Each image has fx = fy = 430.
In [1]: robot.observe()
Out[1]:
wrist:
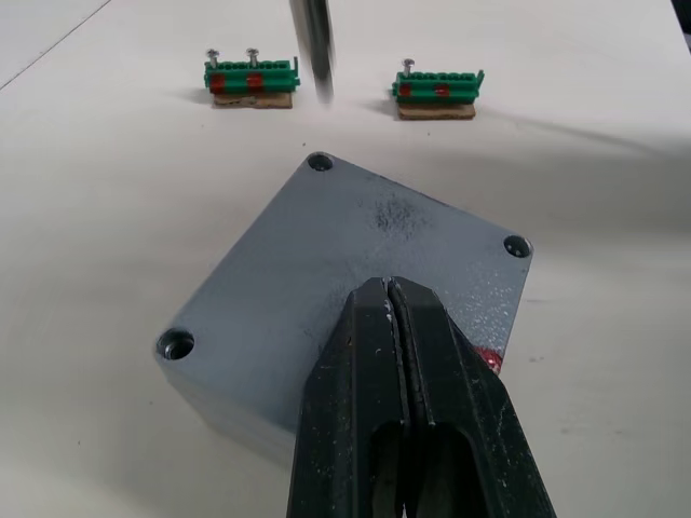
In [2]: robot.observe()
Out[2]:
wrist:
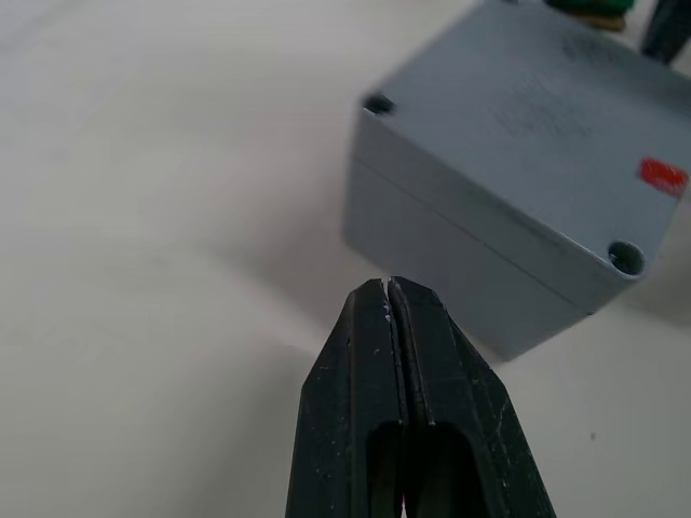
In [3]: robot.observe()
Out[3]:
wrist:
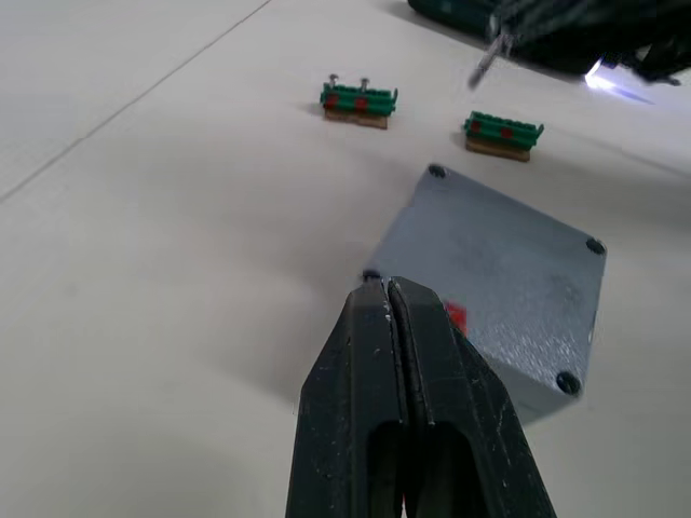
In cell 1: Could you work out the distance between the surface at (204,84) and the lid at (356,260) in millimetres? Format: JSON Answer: {"answer_mm": 163}
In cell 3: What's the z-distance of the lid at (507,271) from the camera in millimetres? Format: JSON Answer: {"answer_mm": 151}
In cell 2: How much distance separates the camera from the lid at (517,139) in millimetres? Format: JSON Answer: {"answer_mm": 100}
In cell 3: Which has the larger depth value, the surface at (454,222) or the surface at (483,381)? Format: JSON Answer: {"answer": "surface at (454,222)"}
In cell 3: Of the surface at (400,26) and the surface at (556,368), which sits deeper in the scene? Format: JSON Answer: {"answer": "surface at (400,26)"}
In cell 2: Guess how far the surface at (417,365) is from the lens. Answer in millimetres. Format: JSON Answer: {"answer_mm": 63}
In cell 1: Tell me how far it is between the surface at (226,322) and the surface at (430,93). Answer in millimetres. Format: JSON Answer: {"answer_mm": 183}
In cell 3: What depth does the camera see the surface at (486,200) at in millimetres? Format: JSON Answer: {"answer_mm": 170}
